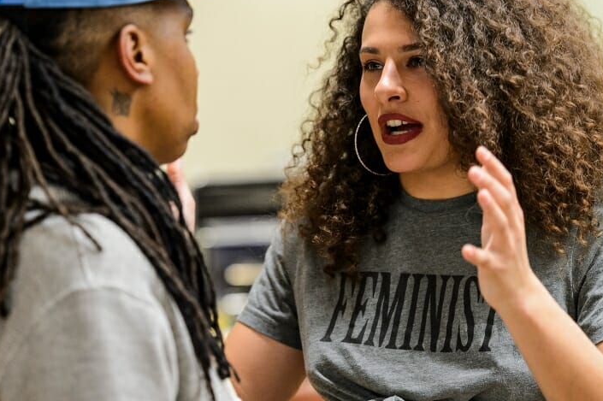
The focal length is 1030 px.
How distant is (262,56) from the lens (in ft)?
13.3

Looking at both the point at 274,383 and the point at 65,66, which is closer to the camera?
the point at 65,66

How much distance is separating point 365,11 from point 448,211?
0.38m

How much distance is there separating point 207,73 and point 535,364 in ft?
8.96

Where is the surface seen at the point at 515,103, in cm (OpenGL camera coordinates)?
(33, 15, -156)

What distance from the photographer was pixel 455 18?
1.57 m

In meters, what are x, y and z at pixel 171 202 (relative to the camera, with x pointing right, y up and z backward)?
(-0.15, 0.00, -1.22)

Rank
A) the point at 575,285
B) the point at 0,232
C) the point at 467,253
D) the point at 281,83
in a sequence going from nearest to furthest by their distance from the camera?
the point at 0,232 < the point at 467,253 < the point at 575,285 < the point at 281,83

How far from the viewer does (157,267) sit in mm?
1006

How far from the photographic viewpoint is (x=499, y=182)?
1233mm

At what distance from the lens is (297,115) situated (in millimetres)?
4167

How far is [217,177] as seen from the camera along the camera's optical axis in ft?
12.5

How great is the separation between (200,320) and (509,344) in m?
0.60

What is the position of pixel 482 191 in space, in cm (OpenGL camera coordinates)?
(21, 1, -121)

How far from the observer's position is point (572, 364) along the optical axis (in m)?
1.30

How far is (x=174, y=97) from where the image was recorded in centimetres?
115

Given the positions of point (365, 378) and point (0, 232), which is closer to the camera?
point (0, 232)

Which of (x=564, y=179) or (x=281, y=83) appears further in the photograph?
(x=281, y=83)

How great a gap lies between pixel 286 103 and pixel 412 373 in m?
2.69

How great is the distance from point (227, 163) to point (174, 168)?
2.31 metres

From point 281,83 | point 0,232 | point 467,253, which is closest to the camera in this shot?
point 0,232

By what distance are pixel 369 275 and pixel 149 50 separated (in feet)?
2.18

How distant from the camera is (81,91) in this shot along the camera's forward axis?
1058 mm
